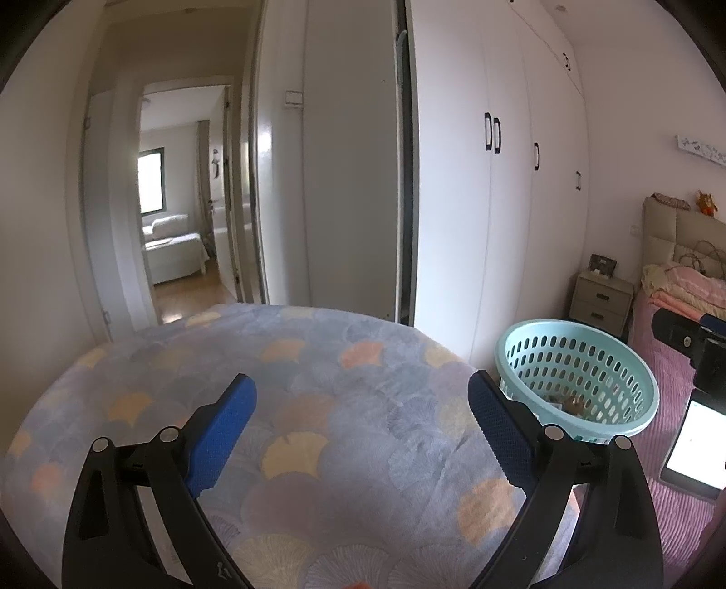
measured depth of pixel (313,194) = 94.3 cm
camera-to-pixel (502,481) distance = 14.9 cm
spatial distance pixel (502,481) to pixel (178,278) = 383.0 cm
greater camera distance (pixel (219,128), pixel (178,278)) = pixel (178,278)
depth to pixel (322,434) = 20.0 cm
farther from viewpoint pixel (345,89) vs pixel (387,88) = pixel (345,89)
